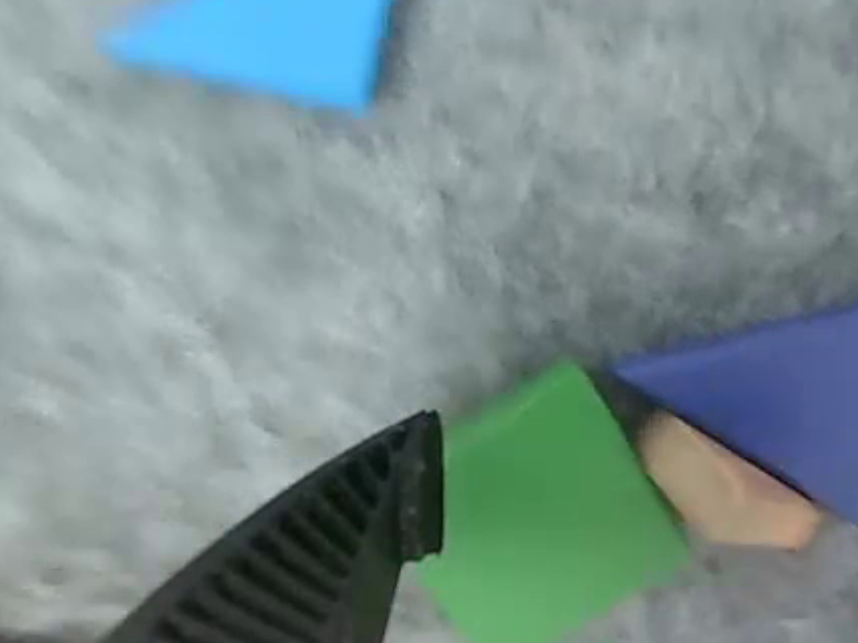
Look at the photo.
To widen the gap between the green square and the dark blue triangle by moving only the green square, should it be shoved left or right in the image? -> left
When passing the dark blue triangle over to the green square, does the object travel rightward in the photo? -> no
